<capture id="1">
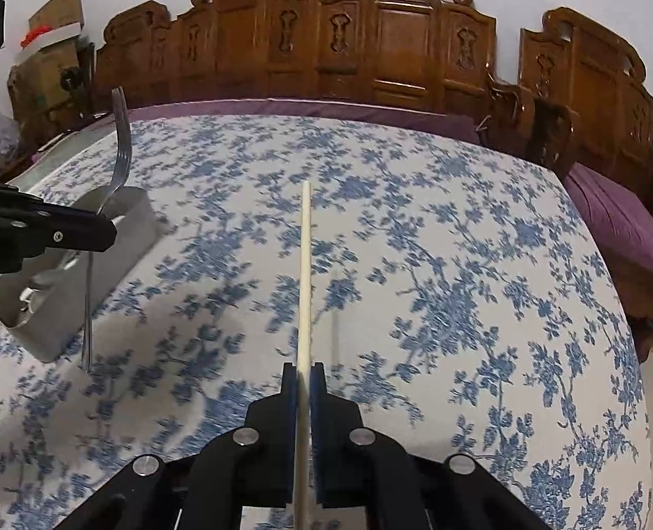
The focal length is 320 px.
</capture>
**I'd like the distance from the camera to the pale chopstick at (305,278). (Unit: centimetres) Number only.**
15.2

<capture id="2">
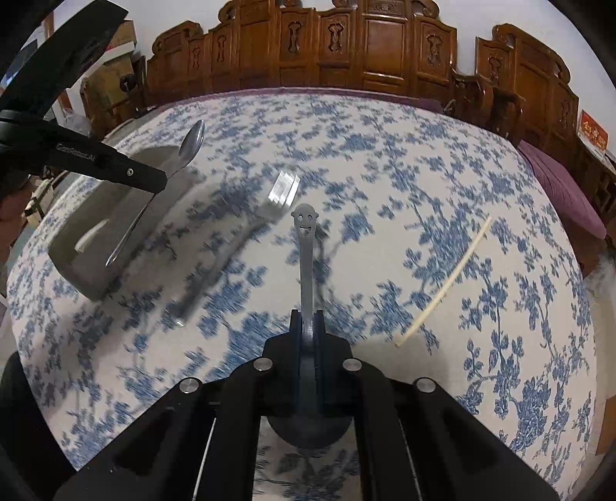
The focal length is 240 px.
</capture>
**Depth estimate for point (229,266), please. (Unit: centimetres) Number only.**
19.3

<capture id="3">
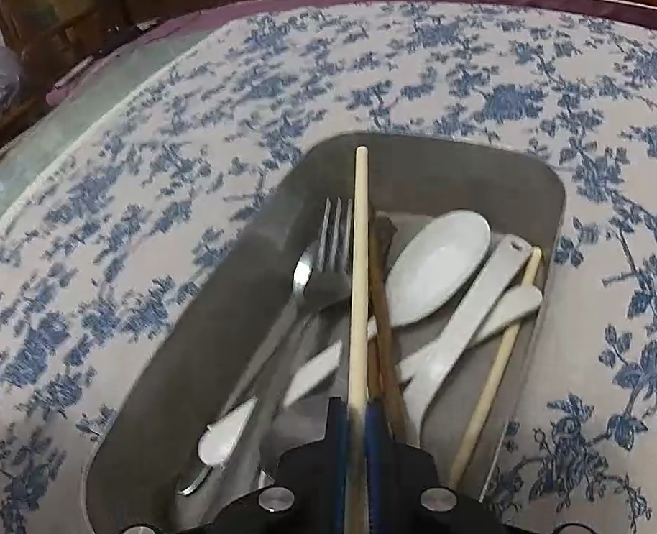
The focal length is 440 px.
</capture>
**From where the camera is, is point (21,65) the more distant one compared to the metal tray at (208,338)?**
Yes

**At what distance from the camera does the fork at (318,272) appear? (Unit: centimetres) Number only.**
21.1

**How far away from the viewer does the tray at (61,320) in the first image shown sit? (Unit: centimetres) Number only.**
20.7

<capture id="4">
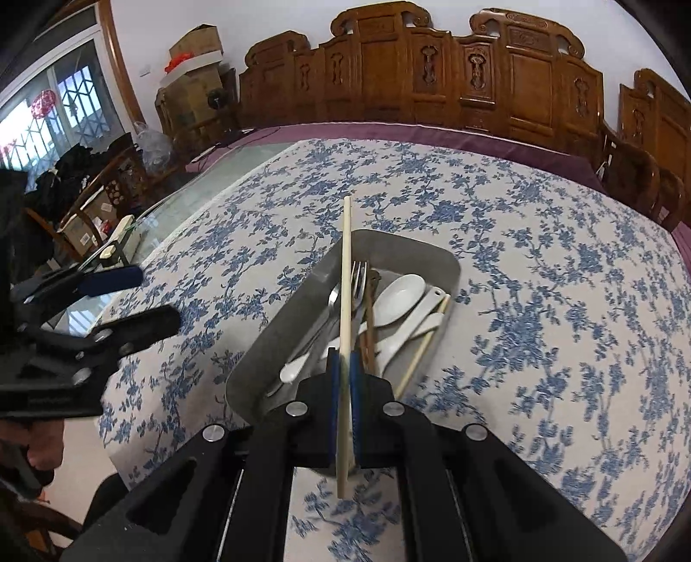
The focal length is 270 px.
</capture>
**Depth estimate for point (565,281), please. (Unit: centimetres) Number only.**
24.1

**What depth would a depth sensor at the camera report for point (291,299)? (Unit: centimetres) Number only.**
22.5

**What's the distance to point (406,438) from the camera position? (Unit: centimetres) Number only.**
6.5

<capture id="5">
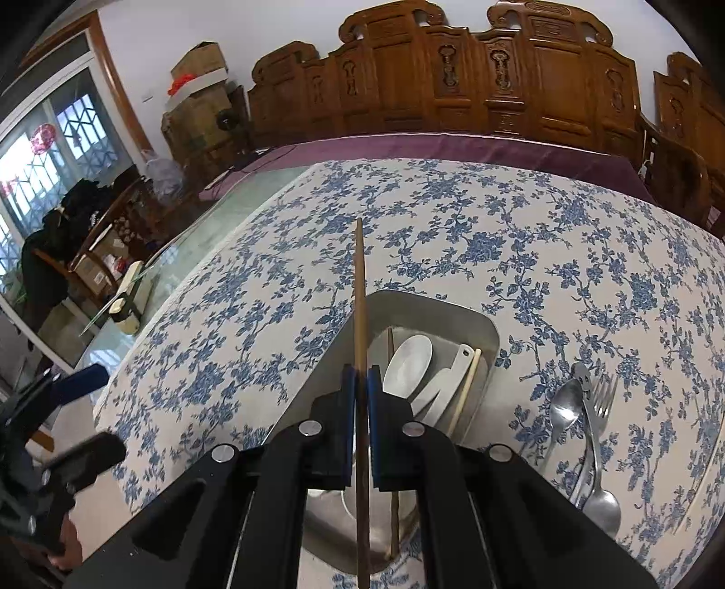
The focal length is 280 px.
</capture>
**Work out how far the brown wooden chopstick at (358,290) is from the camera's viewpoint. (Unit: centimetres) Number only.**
15.3

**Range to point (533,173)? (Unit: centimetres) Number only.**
41.5

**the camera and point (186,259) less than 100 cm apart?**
Yes

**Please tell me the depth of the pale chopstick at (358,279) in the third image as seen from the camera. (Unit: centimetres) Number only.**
15.1

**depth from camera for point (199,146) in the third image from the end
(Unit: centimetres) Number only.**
36.0

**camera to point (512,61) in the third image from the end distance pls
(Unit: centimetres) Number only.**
35.1

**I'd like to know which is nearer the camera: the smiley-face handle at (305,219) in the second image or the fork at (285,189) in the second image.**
smiley-face handle

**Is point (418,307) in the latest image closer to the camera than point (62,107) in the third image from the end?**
Yes

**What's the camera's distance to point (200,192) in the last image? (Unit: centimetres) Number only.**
138.8

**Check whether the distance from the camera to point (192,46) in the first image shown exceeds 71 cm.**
Yes

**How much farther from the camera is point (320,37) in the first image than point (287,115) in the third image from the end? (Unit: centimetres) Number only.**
68.6

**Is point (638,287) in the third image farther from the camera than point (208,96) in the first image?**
No

